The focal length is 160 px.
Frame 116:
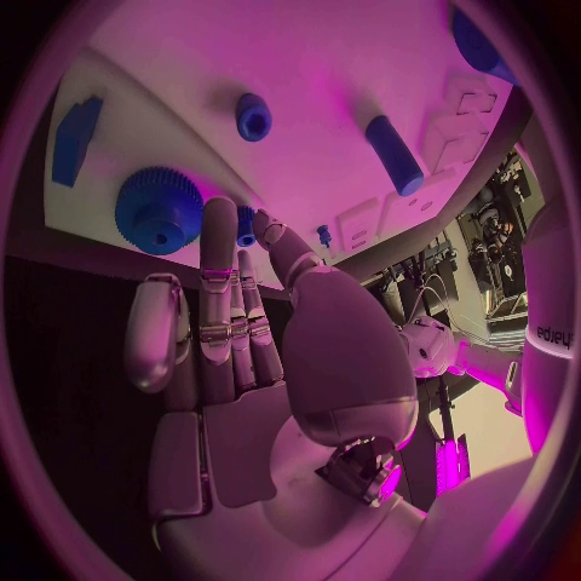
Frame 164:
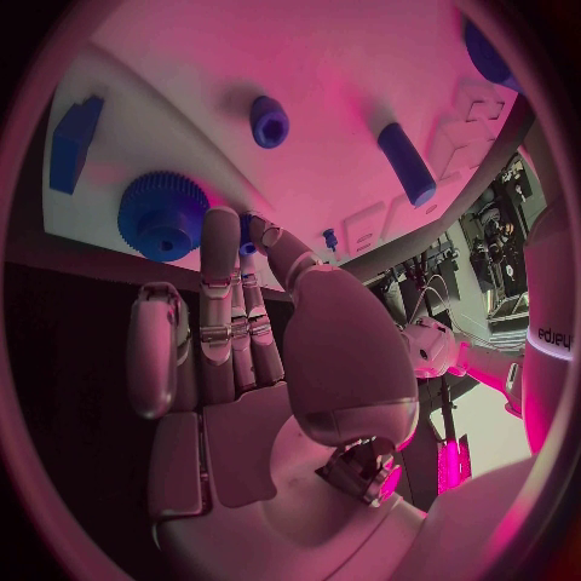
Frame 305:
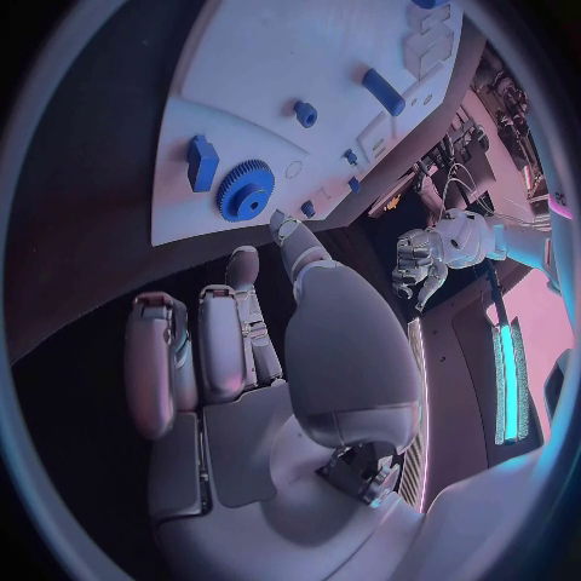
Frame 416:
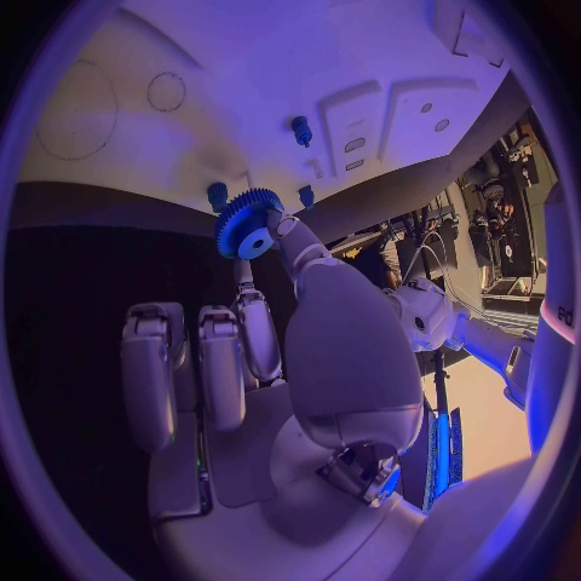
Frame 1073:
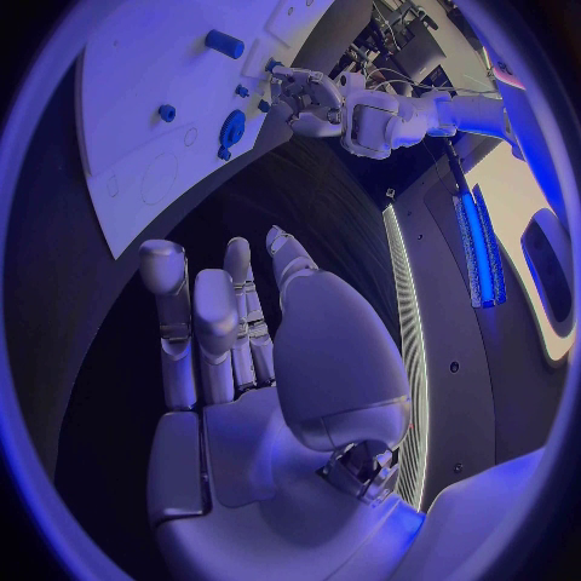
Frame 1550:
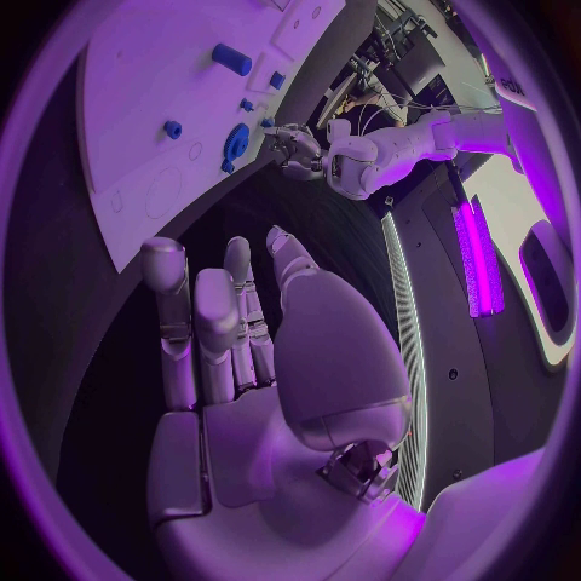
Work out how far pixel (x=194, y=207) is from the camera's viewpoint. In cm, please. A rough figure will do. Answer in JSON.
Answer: {"estimate_cm": 28}
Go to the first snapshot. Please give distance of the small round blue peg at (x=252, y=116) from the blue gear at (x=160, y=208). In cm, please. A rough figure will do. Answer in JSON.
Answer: {"estimate_cm": 7}
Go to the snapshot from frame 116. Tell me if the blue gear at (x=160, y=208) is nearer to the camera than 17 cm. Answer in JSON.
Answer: {"estimate": true}
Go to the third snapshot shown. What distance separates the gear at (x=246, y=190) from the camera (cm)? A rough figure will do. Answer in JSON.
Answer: {"estimate_cm": 13}
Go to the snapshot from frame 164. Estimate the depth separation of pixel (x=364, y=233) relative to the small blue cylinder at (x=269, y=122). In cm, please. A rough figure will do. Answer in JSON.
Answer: {"estimate_cm": 15}
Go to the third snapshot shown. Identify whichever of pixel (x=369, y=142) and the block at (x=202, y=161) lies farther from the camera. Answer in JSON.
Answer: {"estimate": "pixel (x=369, y=142)"}
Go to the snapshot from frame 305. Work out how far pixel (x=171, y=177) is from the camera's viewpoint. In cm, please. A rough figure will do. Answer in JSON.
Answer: {"estimate_cm": 9}
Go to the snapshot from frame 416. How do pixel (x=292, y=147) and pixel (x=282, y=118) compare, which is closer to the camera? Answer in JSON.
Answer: {"estimate": "pixel (x=282, y=118)"}
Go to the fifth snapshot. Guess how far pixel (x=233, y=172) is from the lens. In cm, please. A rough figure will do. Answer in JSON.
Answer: {"estimate_cm": 38}
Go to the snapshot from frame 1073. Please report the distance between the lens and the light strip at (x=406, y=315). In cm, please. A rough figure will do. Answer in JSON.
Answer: {"estimate_cm": 131}
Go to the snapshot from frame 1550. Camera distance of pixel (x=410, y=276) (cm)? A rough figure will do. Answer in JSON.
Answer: {"estimate_cm": 152}
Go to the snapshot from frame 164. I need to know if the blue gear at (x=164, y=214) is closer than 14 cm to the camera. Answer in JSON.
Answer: {"estimate": true}
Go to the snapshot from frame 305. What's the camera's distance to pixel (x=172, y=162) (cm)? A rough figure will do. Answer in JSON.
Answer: {"estimate_cm": 8}
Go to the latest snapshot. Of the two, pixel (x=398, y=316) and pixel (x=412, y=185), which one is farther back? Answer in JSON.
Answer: {"estimate": "pixel (x=412, y=185)"}
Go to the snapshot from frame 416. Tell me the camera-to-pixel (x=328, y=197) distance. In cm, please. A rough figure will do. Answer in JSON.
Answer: {"estimate_cm": 27}
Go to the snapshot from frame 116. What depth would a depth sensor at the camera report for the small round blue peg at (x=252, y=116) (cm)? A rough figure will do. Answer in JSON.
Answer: {"estimate_cm": 4}
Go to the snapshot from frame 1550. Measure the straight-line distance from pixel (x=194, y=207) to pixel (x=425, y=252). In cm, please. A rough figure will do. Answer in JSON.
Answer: {"estimate_cm": 215}
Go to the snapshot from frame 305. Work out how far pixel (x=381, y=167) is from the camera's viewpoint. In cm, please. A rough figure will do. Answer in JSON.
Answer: {"estimate_cm": 33}
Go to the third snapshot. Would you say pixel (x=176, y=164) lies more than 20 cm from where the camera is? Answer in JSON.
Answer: {"estimate": false}
